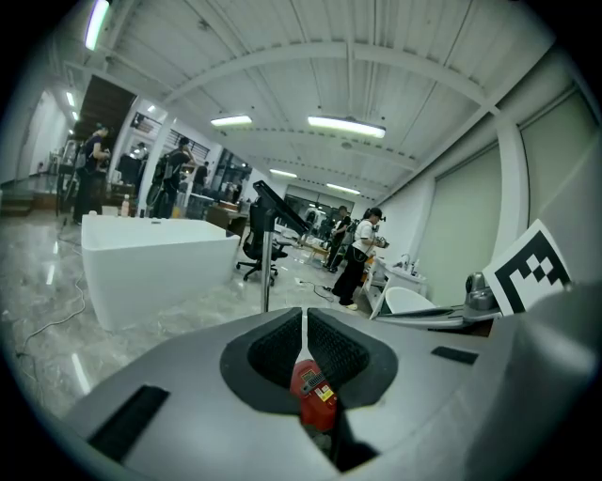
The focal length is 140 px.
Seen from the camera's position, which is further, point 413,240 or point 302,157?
point 302,157

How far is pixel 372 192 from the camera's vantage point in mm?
4284

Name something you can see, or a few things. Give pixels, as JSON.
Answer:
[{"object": "wand", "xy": [315, 393]}]

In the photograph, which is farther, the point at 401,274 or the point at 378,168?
the point at 378,168

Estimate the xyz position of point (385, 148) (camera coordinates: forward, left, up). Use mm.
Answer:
(2283, -1609, 1745)

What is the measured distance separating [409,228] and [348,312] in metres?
1.927

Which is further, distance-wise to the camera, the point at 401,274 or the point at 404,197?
the point at 404,197

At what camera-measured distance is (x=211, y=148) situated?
4090 millimetres

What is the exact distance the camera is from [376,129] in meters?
1.539

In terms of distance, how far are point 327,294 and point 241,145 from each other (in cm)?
501.9

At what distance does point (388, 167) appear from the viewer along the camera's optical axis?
9.527ft

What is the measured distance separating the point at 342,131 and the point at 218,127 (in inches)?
132.83

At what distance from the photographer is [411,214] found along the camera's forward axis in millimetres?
2404

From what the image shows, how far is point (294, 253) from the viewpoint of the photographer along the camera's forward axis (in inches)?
159.19

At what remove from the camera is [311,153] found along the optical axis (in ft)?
11.854

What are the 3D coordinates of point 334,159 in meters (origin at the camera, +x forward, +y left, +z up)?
(3.543, -0.862, 2.153)

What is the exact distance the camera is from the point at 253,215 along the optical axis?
1.768 metres

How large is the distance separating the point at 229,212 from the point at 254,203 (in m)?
0.993
